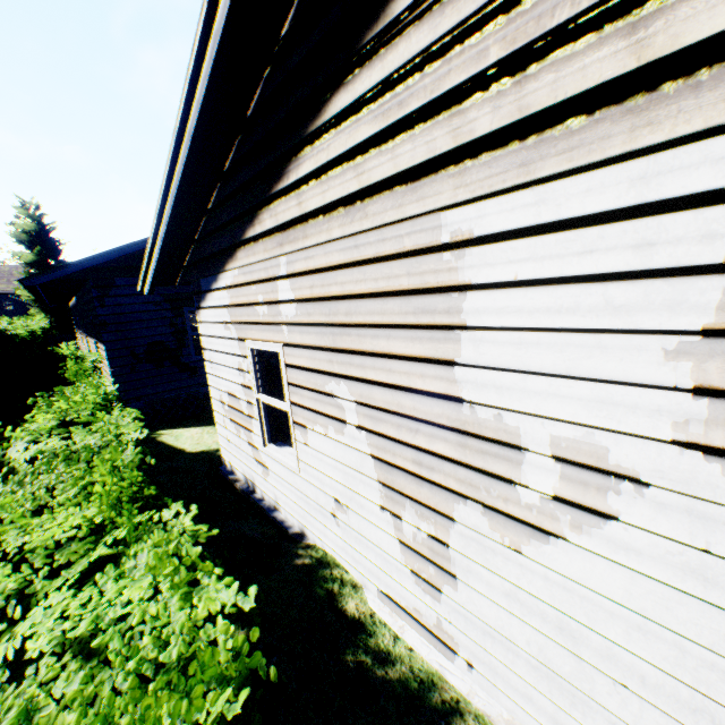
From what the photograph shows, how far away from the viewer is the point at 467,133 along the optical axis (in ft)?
6.44

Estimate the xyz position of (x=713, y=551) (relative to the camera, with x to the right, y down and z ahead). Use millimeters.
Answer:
(1451, 780, 1500)

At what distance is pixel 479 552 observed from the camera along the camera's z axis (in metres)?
2.46

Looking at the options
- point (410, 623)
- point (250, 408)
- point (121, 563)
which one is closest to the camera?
point (121, 563)

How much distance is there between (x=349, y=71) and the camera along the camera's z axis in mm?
2531

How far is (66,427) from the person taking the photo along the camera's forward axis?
14.1 feet

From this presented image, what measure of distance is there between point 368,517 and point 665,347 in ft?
8.98

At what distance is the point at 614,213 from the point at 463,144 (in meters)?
0.89

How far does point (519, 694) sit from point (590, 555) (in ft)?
4.44

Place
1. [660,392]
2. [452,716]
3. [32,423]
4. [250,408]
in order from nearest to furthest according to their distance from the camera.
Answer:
1. [660,392]
2. [452,716]
3. [32,423]
4. [250,408]

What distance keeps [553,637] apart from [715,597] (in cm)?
97

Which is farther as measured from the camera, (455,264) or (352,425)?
(352,425)

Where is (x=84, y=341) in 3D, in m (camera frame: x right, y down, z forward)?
(-14.11, -1.06, 18.39)

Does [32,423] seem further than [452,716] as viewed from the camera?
Yes

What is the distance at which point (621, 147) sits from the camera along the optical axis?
1.48m

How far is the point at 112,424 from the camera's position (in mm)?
3627

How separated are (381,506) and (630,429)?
2151 millimetres

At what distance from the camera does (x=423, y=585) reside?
300cm

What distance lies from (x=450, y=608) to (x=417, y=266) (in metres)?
2.59

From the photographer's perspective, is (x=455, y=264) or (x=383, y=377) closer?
(x=455, y=264)

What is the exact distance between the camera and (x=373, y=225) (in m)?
2.64

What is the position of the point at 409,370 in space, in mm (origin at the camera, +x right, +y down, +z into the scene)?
(343, 62, 2645)

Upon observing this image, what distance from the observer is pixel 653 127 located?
1.39 metres
